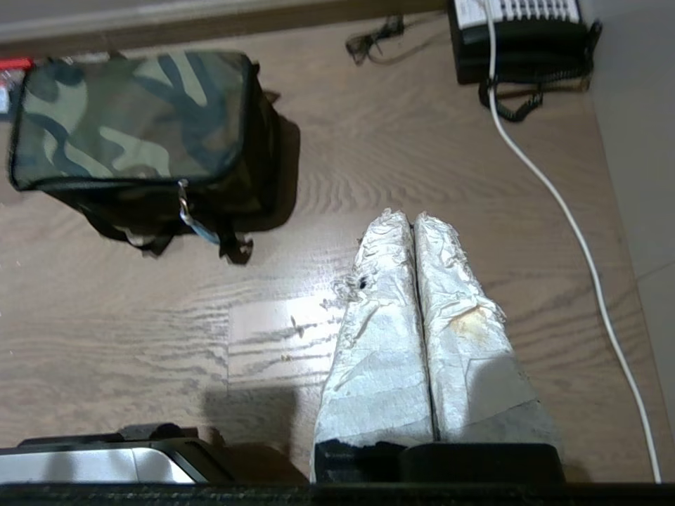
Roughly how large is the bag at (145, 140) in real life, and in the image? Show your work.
Actual size: about 28.7 cm
Edge pixels: (137, 246), (152, 56)
Size in the image = sqrt((152 - 137)^2 + (246 - 56)^2) = 191 px
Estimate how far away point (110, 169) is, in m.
0.568
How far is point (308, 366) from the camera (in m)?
0.653
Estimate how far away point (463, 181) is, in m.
0.710
